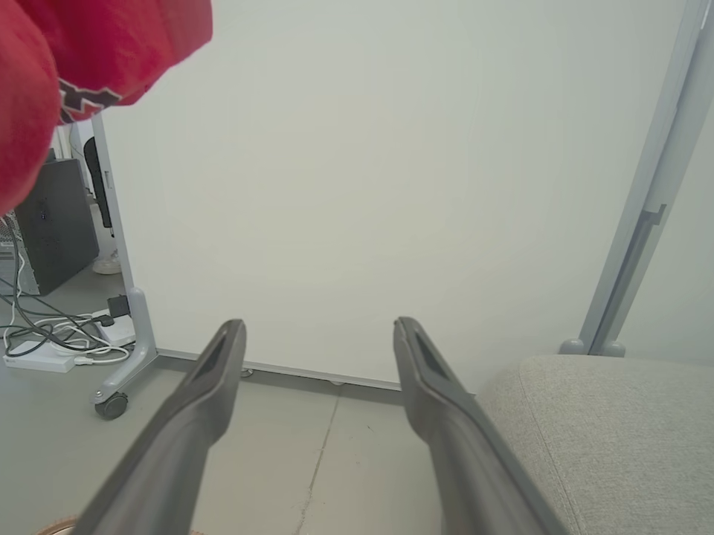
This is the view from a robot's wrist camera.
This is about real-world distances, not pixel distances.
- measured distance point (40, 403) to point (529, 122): 111.8 centimetres.
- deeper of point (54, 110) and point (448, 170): Point (448, 170).
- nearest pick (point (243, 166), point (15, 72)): Point (15, 72).
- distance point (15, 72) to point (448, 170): 62.4 centimetres.
